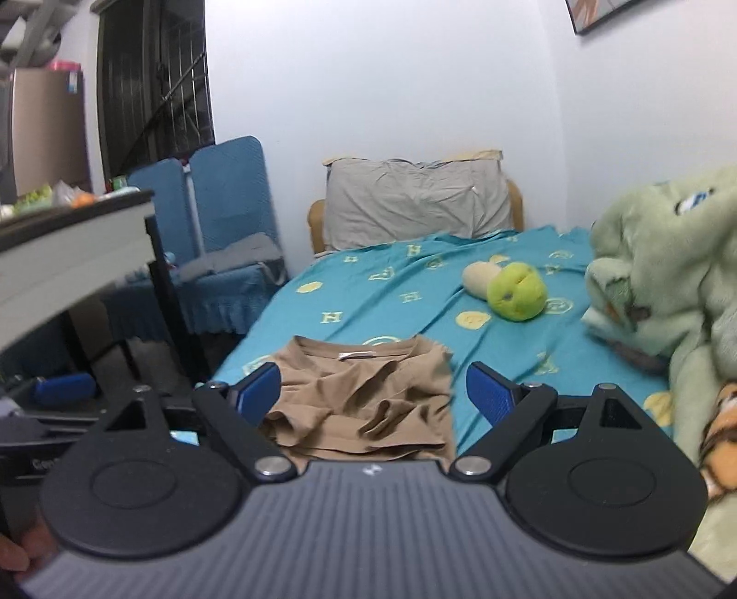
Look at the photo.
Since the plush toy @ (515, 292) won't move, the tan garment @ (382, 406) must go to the right in the image to meet it.
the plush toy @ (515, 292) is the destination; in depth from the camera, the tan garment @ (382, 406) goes farther
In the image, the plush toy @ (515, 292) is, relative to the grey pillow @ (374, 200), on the right.
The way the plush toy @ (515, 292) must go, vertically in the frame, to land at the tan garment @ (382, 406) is down.
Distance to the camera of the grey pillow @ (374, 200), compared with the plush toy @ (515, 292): farther.
